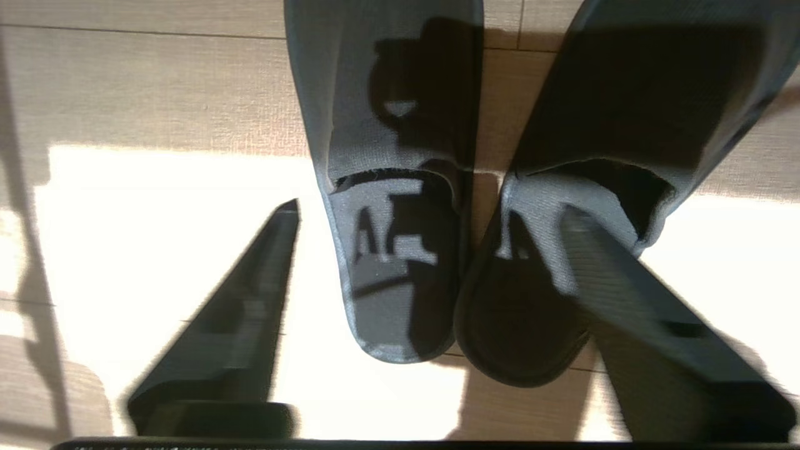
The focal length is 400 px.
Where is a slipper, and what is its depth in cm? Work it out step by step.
Pixel: (670, 70)
Edges: (535, 106), (672, 210)
Apparent size = √((672 - 535)² + (210 - 106)²) = 172 px
Physical size ≈ 9.1 cm
Depth = focal length · physical size / apparent size = 400 · 9.1 / 172 = 21.2 cm
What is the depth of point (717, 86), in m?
0.193
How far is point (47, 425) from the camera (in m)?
0.318
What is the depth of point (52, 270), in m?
0.284
